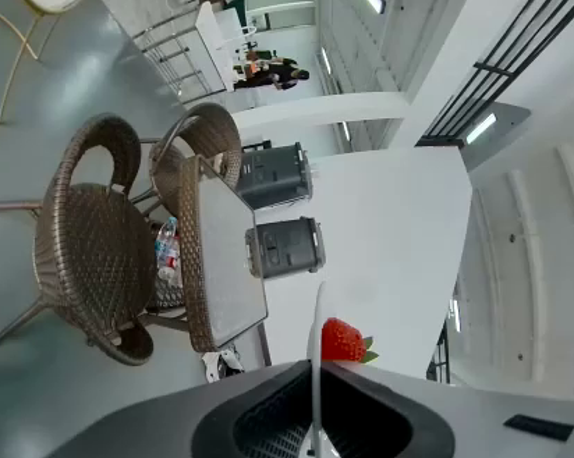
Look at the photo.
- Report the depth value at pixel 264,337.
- 2.56 metres or so.
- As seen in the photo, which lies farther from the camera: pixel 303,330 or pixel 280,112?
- That would be pixel 303,330.
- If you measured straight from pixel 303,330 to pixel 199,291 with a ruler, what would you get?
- Roughly 2.36 metres.
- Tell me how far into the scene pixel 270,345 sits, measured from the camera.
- Maybe 2.55 metres.
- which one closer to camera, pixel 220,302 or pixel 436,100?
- It's pixel 220,302.
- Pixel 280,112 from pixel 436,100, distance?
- They're about 1.68 metres apart.
